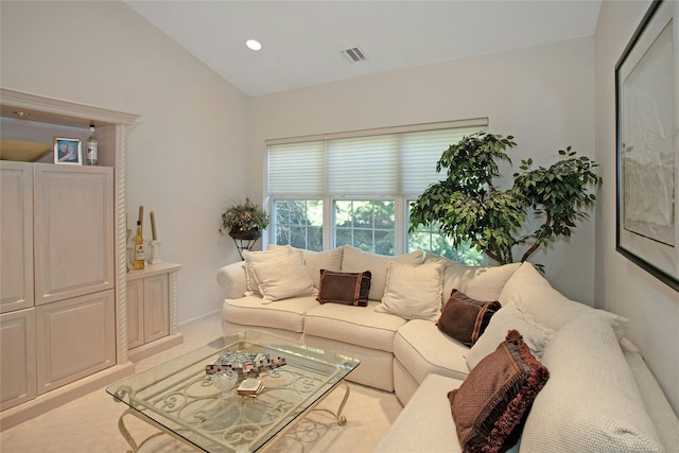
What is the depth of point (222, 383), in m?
1.890
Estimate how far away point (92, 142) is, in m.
2.771
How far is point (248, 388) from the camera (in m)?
1.880
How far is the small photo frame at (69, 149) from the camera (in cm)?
264.6
